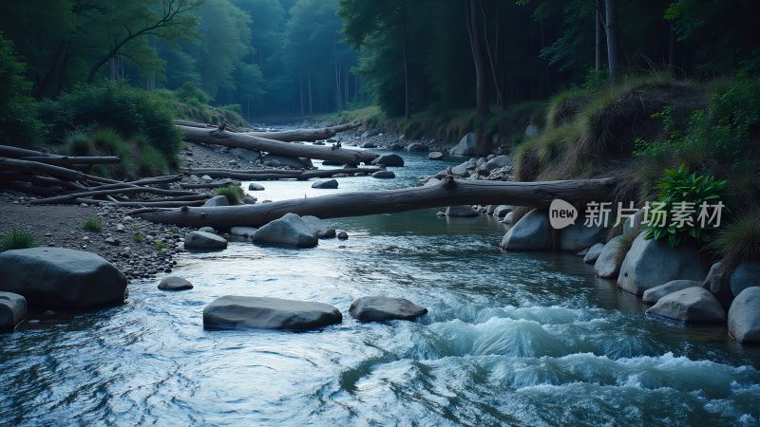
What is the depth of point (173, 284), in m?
7.590
